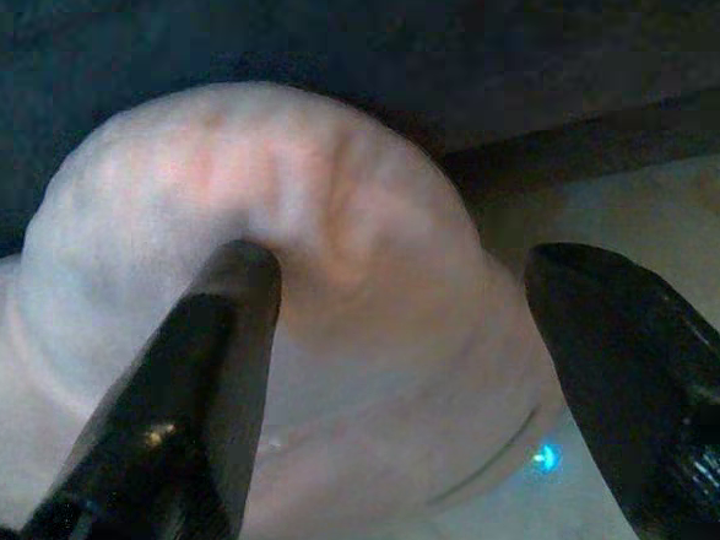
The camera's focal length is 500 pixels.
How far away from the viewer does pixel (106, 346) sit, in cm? 12.3 centimetres.
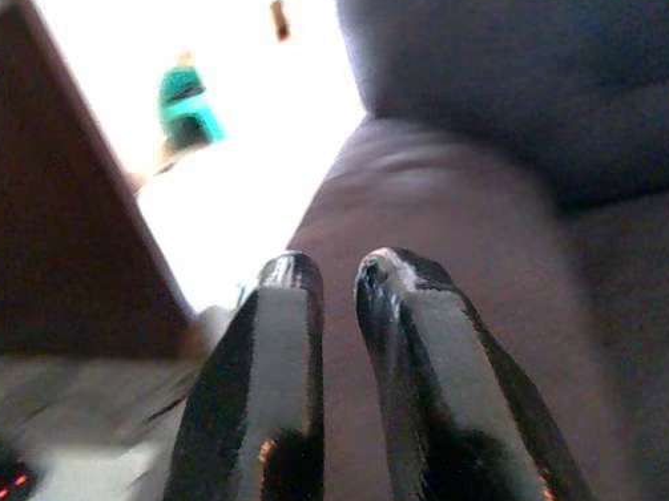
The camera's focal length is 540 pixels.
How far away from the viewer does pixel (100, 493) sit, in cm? 61.7 centimetres.
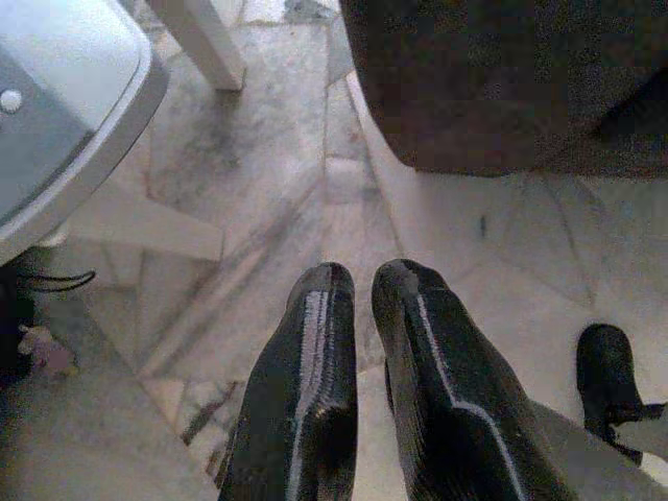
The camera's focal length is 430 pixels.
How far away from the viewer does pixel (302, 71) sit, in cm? 72.0 centimetres.
